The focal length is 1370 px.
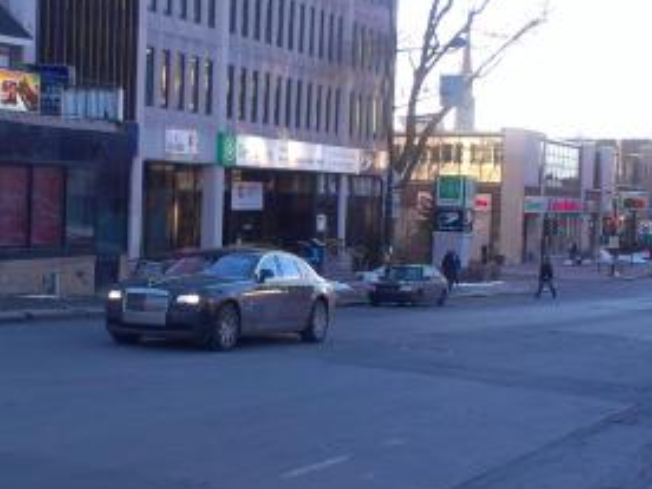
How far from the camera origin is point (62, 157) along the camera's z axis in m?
33.4

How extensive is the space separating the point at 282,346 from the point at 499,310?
16959 mm

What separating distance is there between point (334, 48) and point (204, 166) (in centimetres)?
1256

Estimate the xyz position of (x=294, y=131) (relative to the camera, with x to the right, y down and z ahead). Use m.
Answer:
(-1.35, -4.73, 57.42)

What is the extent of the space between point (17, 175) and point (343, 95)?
3236 centimetres

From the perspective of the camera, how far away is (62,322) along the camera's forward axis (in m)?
25.3

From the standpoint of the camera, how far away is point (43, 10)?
39.9m

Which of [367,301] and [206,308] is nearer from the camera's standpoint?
[206,308]

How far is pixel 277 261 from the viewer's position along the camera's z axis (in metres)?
21.4

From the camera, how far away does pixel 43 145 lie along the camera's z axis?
32636mm

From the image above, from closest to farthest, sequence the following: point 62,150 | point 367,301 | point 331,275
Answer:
point 62,150, point 367,301, point 331,275

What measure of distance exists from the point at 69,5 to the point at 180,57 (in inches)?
296

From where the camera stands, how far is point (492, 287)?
55.1 m

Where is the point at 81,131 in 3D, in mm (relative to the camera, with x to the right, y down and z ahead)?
(-6087, -2828, 33889)

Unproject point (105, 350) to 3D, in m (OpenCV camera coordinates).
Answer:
(-3.09, 1.49, 19.04)

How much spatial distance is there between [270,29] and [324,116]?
7010mm

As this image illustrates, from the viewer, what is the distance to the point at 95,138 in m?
34.6

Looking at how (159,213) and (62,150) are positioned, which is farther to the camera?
(159,213)

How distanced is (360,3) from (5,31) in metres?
28.7

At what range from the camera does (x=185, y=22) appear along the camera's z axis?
48.0 metres

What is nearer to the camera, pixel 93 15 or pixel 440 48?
pixel 93 15

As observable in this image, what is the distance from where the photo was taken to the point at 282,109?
2219 inches

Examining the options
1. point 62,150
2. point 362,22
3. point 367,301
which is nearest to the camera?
point 62,150
